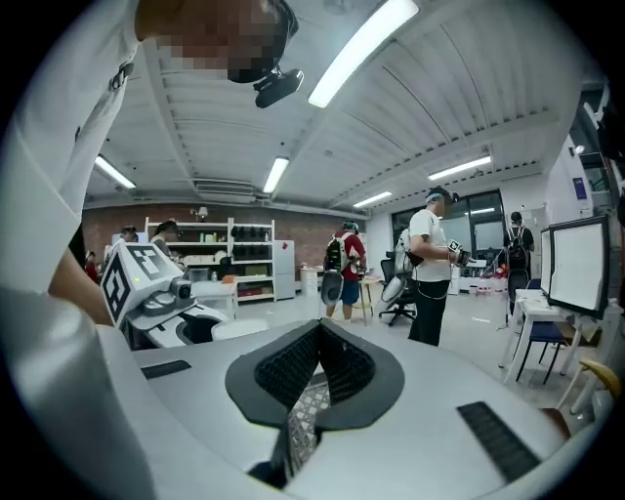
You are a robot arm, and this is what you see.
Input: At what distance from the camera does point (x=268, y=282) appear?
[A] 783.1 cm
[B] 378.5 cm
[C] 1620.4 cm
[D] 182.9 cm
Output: B
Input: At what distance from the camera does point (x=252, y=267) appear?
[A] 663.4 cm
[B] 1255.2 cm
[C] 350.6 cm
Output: C
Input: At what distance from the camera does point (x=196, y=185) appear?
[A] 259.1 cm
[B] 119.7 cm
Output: A
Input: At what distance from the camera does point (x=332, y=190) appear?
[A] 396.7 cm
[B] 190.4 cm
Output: A
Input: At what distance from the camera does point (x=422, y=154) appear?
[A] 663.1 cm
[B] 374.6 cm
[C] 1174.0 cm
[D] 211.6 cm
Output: D
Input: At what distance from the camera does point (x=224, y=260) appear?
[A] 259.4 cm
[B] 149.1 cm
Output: A
